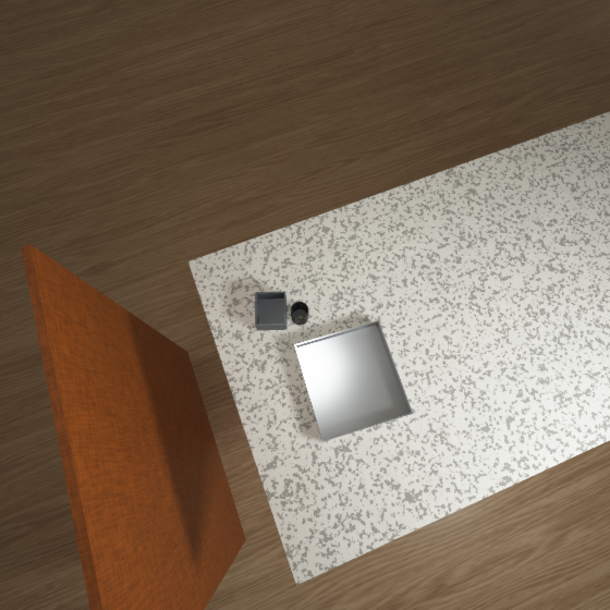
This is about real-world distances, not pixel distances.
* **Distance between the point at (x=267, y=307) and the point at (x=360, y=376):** 32 cm
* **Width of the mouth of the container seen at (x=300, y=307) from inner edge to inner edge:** 5 cm
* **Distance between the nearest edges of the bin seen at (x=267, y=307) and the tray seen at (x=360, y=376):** 5 cm
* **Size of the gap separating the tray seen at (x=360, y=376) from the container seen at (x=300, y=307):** 5 cm
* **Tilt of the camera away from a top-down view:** 18 deg
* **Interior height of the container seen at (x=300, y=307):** 6 cm
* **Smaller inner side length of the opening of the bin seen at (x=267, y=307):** 7 cm
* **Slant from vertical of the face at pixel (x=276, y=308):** 90 deg
